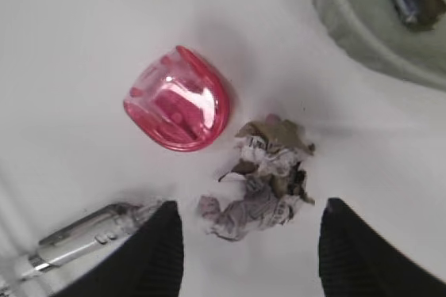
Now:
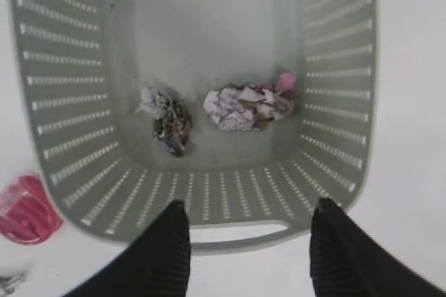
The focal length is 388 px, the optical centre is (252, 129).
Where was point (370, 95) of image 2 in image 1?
out of view
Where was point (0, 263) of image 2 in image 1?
[130, 181]
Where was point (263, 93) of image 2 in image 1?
out of view
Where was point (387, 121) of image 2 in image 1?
out of view
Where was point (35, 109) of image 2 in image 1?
out of view
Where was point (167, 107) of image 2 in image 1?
out of view
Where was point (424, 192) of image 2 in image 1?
out of view
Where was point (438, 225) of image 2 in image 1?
out of view
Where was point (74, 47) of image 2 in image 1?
out of view
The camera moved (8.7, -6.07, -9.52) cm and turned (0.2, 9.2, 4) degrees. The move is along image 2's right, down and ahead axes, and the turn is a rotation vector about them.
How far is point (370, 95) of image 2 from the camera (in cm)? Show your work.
Match in image 1: out of view, so can't triangulate
Depth by eye ≈ 18.6 cm
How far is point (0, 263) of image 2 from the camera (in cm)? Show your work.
Match in image 1: (130, 181)
Lens distortion: small
With the camera's turn undone = (130, 181) rotated by (-0.2, -9.2, -4) degrees = (62, 197)
Shift in y = 197 - 263 = -66 px
Pixels from centre = 197 - 129 = 68 px
Depth = (focal length × move down - pixels from centre × move ahead) / shift = (388 × (-6.07) - 68 × (-9.52)) / (-66) = (-2355.16 - (-647.36)) / (-66) = -1707.8 / (-66) = 25.9 cm
